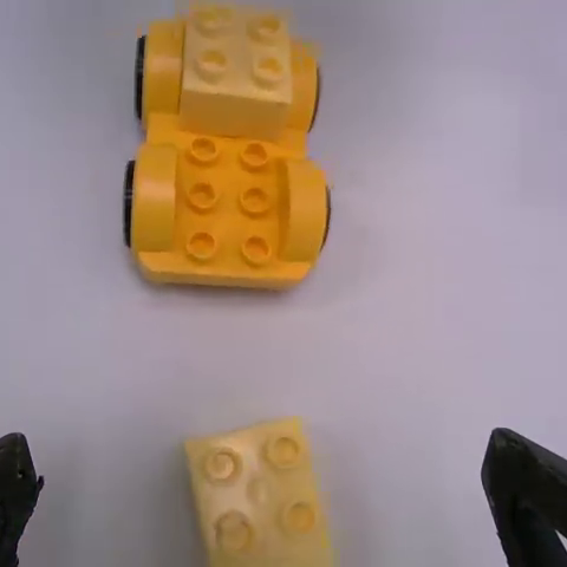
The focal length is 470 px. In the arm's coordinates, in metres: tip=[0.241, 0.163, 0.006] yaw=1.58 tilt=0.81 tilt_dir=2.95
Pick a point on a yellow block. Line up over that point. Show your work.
Yellow block: pixel (253, 478)
Where the gripper would land: (238, 457)
Offset right in the picture ~ 0.003 m
Offset up in the picture ~ -0.005 m
Picture right, in the arm's axes = (cos(yaw), sin(yaw)) = (cos(1.58), sin(1.58)) = (-0.009, 1.000)
Picture up, in the arm's axes = (-sin(yaw), cos(yaw)) = (-1.000, -0.009)
Move = offset right * picture right + offset up * picture up = 0.003 * (-0.009, 1.000) + (-0.005) * (-1.000, -0.009) = (0.005, 0.003) m
Target = tip + move = (0.241, 0.163) + (0.005, 0.003) = (0.246, 0.166) m
Length of the move = sqrt(0.005**2 + 0.003**2) = 0.006 m
Lined up already (within 0.02 m)? 0.006 < 0.02, so yes
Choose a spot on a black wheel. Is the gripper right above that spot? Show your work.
Black wheel: pixel (130, 165)
Where the gripper would land: (238, 457)
Offset right in the picture ~ -0.033 m
Offset up in the picture ~ 0.078 m
Picture right, in the arm's axes = (cos(yaw), sin(yaw)) = (cos(1.58), sin(1.58)) = (-0.009, 1.000)
Picture up, in the arm's axes = (-sin(yaw), cos(yaw)) = (-1.000, -0.009)
Move = offset right * picture right + offset up * picture up = -0.033 * (-0.009, 1.000) + 0.078 * (-1.000, -0.009) = (-0.078, -0.034) m
Target = tip + move = (0.241, 0.163) + (-0.078, -0.034) = (0.163, 0.129) m
Length of the move = sqrt((-0.078)**2 + (-0.034)**2) = 0.085 m
Lined up (within 0.02 m)? 0.085 >= 0.02, so no
